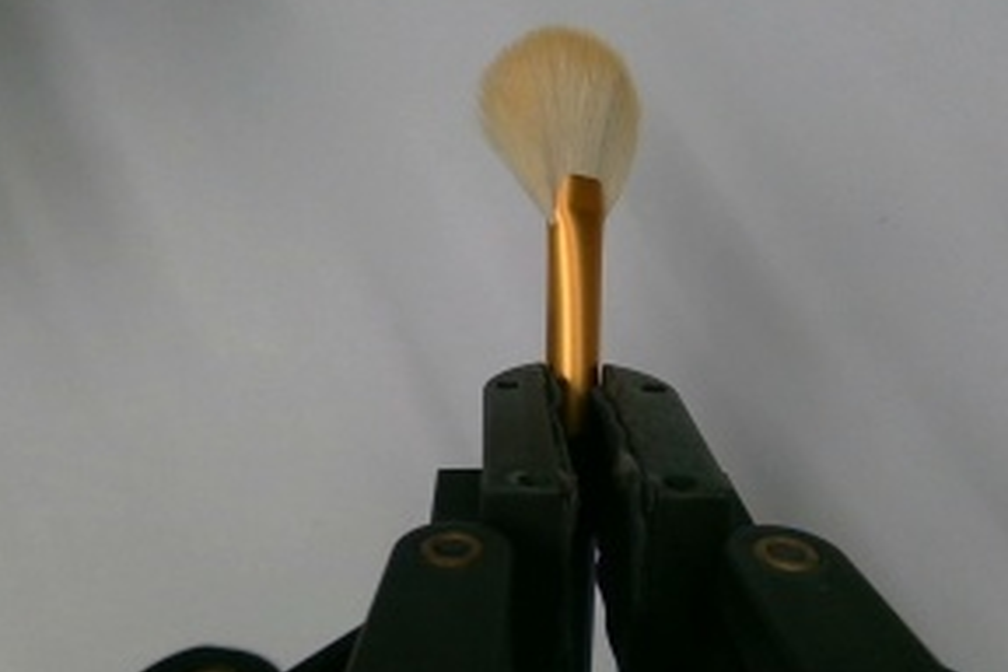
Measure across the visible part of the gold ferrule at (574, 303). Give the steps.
Real size ≈ 3.0 cm
Opposite edges: (570, 432), (578, 176)
Size in the image = √((578 - 570)² + (432 - 176)²) = 256 px
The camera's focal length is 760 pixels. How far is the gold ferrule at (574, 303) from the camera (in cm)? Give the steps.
Depth = focal length × real size / size in the image = 760 × 3.0 / 256 = 8.9 cm
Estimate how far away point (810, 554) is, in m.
0.07
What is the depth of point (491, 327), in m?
0.18
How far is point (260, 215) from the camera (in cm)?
19.3
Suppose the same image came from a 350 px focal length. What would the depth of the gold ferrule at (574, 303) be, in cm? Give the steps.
Depth = focal length × real size / size in the image = 350 × 3.0 / 256 = 4.1 cm
